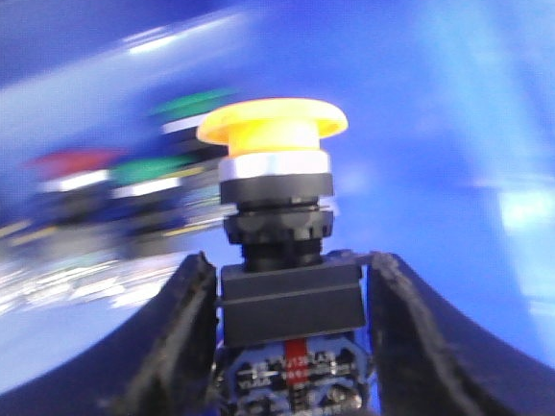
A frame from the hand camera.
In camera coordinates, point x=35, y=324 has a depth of 10.6in.
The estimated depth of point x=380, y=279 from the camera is 3.9in.
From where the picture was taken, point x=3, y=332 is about 10.4in away.
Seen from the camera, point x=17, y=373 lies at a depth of 10.4in.
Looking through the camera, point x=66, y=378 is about 2.7in away.
